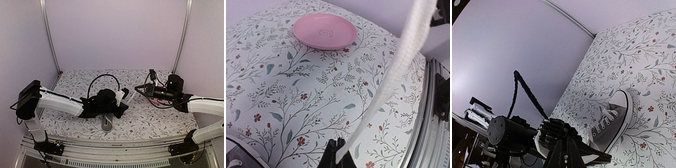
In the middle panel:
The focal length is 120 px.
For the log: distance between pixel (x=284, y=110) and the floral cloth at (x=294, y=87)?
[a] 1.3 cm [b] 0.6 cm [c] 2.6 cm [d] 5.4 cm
[d]
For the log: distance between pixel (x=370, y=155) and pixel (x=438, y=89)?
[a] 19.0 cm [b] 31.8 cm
[b]
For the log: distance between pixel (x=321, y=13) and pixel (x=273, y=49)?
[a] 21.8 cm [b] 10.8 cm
[a]
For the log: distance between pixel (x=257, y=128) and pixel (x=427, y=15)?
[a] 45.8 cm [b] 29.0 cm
[b]
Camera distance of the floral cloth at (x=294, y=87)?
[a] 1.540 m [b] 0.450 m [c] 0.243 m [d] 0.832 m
[c]
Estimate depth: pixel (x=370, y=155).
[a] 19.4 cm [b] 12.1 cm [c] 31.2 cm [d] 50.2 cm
[a]
